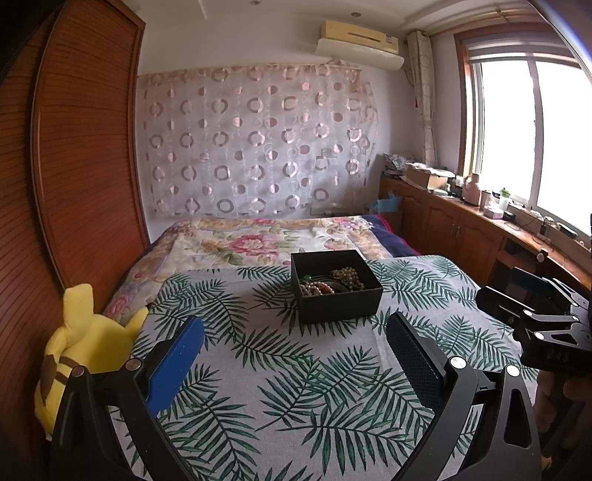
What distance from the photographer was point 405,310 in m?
0.355

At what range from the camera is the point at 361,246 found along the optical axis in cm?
121.2

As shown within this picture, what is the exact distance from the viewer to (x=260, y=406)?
0.215 m

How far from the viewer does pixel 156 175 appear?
1812mm

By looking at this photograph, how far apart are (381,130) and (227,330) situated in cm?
238.2

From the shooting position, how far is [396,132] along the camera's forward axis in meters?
2.022

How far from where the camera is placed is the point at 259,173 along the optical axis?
2018mm

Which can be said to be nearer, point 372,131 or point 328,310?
point 328,310

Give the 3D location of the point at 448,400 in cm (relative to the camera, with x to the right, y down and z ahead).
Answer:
(4.5, 4.3, 4.5)

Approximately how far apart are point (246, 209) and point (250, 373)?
202.0 centimetres

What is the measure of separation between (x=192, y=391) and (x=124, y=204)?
3.679 ft

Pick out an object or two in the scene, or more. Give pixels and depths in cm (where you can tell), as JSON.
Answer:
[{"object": "leaf-print cloth", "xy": [296, 370], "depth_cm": 26.2}, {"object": "black box", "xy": [336, 292]}]

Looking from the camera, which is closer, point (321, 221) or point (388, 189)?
point (321, 221)

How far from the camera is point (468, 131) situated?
53.24 inches

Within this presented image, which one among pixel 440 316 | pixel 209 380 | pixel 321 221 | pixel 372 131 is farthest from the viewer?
pixel 372 131

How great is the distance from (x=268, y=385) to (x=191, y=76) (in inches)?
91.73

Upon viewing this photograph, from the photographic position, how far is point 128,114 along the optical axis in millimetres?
799

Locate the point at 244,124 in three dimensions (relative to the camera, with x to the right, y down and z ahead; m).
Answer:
(-0.462, -1.142, 1.782)
